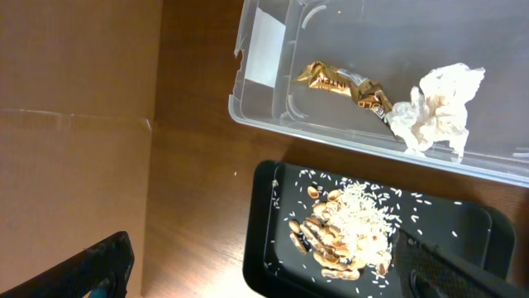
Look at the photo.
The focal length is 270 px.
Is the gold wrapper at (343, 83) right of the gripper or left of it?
right
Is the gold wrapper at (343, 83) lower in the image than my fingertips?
no
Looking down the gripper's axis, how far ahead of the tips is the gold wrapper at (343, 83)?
239 millimeters
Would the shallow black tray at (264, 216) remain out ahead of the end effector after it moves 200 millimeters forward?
yes
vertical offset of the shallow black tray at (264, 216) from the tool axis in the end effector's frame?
down by 192 millimeters
